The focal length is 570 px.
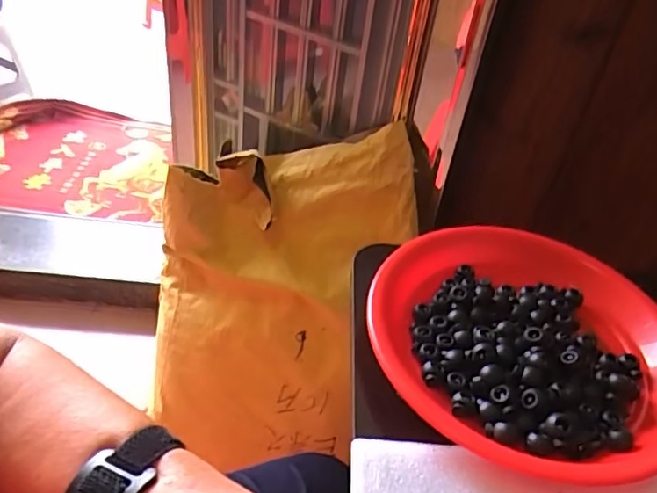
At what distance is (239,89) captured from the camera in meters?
0.94

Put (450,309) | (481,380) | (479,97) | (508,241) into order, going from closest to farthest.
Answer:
(481,380)
(450,309)
(508,241)
(479,97)

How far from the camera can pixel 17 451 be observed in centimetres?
29.8

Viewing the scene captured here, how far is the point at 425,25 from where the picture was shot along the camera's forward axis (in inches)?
31.83

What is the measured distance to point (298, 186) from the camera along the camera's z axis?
86.7cm

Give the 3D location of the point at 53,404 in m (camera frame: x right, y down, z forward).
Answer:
(-0.144, 0.083, 0.312)

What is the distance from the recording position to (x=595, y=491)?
318mm

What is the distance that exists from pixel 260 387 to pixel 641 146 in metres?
0.70

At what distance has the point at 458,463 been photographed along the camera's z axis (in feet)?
1.05

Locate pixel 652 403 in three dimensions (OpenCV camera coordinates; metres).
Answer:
(0.221, 0.107, 0.369)

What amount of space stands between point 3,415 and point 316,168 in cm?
60.5

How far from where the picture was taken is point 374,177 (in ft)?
2.67

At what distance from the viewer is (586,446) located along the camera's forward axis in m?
0.33

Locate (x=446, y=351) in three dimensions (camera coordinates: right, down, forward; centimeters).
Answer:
(8.0, 7.0, 37.6)

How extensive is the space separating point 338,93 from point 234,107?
0.648 ft

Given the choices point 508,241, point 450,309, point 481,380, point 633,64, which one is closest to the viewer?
point 481,380

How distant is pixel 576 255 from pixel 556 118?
1.586ft

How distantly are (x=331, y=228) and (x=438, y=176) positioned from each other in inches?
7.06

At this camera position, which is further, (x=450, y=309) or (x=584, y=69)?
(x=584, y=69)

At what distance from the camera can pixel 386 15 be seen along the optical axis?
31.97 inches

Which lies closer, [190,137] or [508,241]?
[508,241]

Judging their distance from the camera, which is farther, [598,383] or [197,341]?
[197,341]

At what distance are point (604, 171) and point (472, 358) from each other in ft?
2.12
